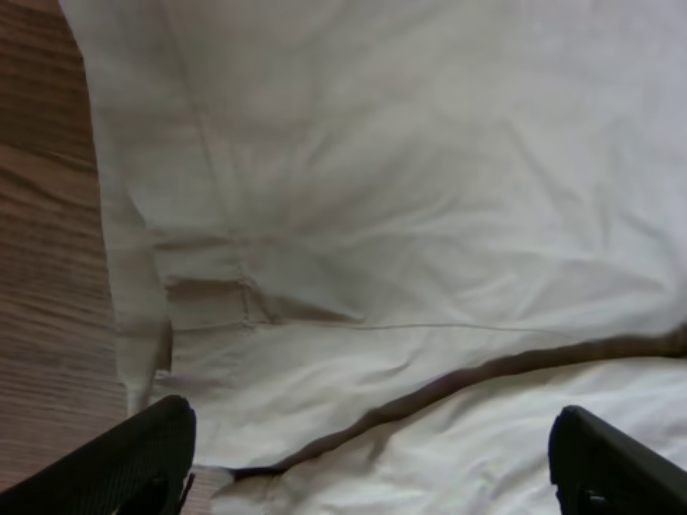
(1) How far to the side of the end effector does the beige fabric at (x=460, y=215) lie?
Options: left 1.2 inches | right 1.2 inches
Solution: right 1.2 inches
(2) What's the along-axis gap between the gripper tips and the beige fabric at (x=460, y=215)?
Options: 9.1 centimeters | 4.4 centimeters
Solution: 9.1 centimeters
